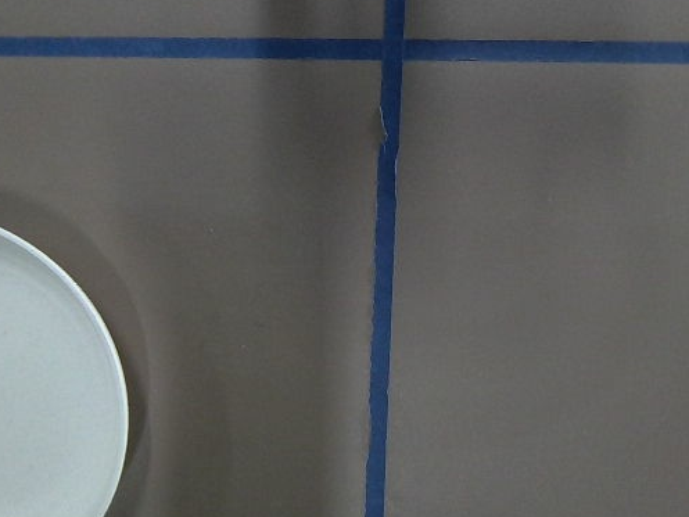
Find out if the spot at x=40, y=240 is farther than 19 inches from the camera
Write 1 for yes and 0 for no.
0
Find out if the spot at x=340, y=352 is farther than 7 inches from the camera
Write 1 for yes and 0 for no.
1
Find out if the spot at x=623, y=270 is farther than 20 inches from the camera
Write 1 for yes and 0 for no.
0
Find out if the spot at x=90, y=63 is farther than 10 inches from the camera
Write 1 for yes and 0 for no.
1
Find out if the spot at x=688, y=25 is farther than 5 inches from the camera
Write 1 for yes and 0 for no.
1
